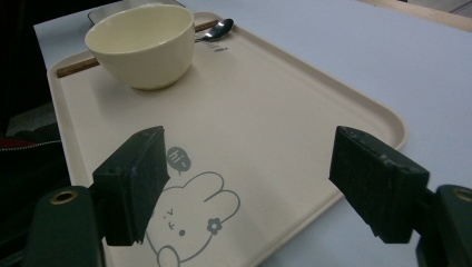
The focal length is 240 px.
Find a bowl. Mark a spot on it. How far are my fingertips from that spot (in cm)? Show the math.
Where the fingertips would meet: at (254, 147), depth ≈ 11.2 cm
Bowl: at (139, 41), depth ≈ 32.3 cm
Forward = object depth − fingertip depth = 32.3 − 11.2 = 21.1 cm
Right of the fingertips ≈ -13.7 cm
Down from the fingertips ≈ -12.9 cm
Total distance = √(forward² + right² + down²) = √(21.1² + (-13.7)² + (-12.9)²) = 28.3 cm
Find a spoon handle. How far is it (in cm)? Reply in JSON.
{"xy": [80, 66], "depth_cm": 34.5}
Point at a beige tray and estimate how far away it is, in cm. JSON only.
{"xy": [251, 112], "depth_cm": 25.2}
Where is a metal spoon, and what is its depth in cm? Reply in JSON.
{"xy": [222, 28], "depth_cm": 36.2}
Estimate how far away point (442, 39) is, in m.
0.321
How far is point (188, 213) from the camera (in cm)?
18.3
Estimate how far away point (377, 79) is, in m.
0.275
